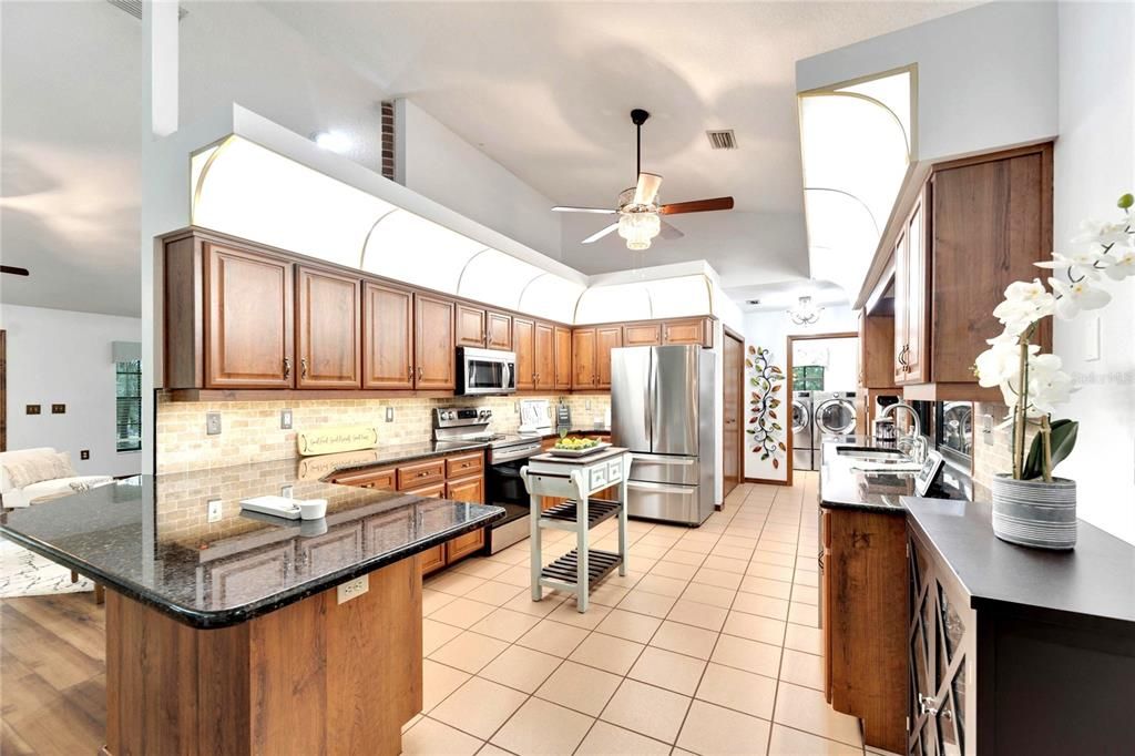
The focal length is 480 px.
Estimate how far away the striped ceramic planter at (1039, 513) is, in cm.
121.5
